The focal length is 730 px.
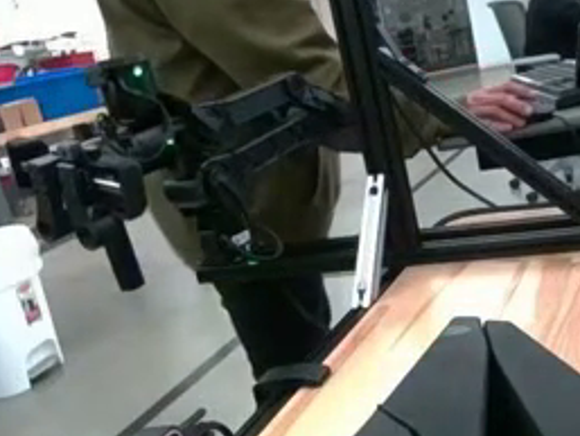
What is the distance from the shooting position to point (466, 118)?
0.731 m

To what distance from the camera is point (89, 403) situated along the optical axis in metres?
2.533

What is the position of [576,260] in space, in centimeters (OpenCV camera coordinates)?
(27.4, 4.1, 66.6)

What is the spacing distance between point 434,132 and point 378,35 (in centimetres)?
12.1

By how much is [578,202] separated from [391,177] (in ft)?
0.638

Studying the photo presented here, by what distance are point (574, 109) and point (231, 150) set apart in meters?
0.565

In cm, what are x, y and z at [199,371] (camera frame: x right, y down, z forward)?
(-29.1, 51.9, 255.0)

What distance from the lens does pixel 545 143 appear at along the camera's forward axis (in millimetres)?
1046

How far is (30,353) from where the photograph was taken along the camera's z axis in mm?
2815

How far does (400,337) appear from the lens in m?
0.614

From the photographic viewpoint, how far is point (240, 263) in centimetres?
90.1

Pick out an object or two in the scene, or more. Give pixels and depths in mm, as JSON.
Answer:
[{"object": "green hoodie", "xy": [199, 19], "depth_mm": 882}]

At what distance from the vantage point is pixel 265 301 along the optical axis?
0.943 metres

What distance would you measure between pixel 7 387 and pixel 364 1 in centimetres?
244.9

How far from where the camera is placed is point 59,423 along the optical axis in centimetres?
246.6
